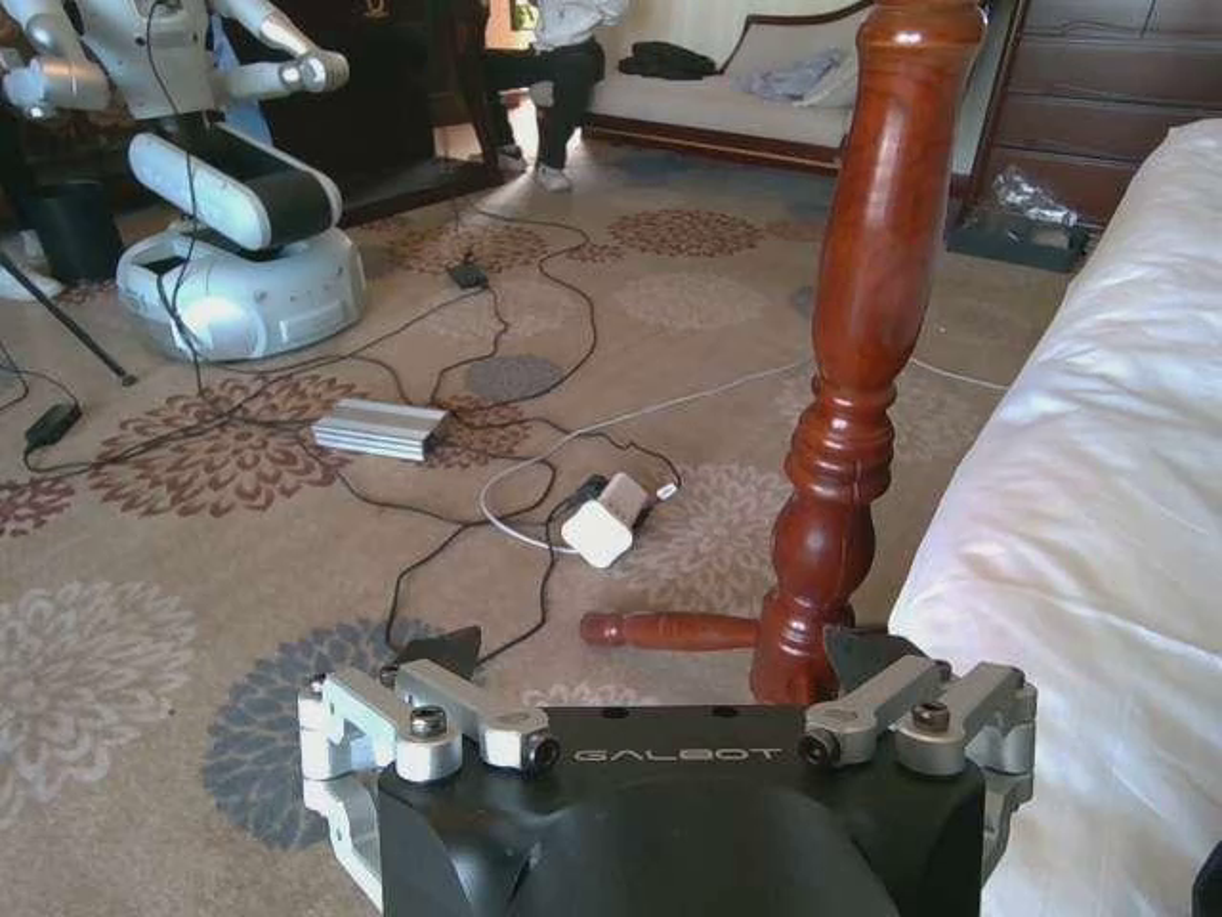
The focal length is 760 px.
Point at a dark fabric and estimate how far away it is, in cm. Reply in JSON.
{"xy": [655, 58], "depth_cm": 356.6}
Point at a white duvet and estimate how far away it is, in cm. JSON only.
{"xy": [1066, 564], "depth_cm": 35.5}
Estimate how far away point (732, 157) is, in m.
3.203
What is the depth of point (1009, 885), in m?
0.235
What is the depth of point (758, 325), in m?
2.145
